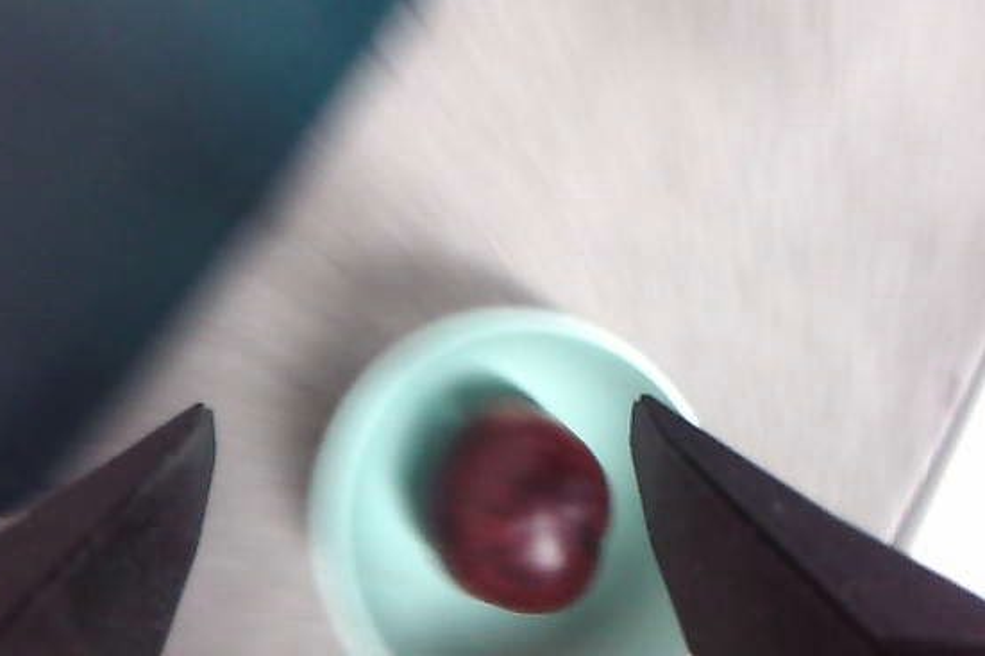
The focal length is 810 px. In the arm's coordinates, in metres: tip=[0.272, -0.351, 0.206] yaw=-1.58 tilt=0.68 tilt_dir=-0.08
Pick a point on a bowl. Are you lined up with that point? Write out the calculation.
Bowl: at (379, 478)
Going straight down, the gripper lands at: (405, 466)
Error right in the image: about -0.010 m
Error up in the image: about -0.003 m
Image right, in the arm's axes = (cos(yaw), sin(yaw)) = (cos(-1.58), sin(-1.58)) = (-0.009, -1.000)
Image up, in the arm's axes = (-sin(yaw), cos(yaw)) = (1.000, -0.009)
Move = error right * image right + error up * image up = -0.010 * (-0.009, -1.000) + (-0.003) * (1.000, -0.009) = (-0.003, 0.010) m
New position = tip + move = (0.272, -0.351) + (-0.003, 0.010) = (0.269, -0.341) m
Distance to move = sqrt((-0.003)^2 + 0.010^2) = 0.010 m
Lined up (within 0.02 m)? 0.010 < 0.02, so yes
